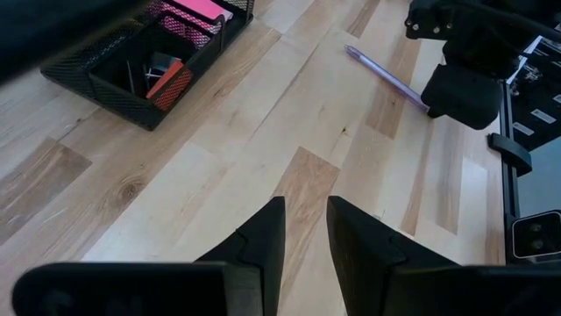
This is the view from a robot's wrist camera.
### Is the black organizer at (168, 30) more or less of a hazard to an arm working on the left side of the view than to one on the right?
More

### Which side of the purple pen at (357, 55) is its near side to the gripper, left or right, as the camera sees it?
Left

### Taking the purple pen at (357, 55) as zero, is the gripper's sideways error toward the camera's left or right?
Left

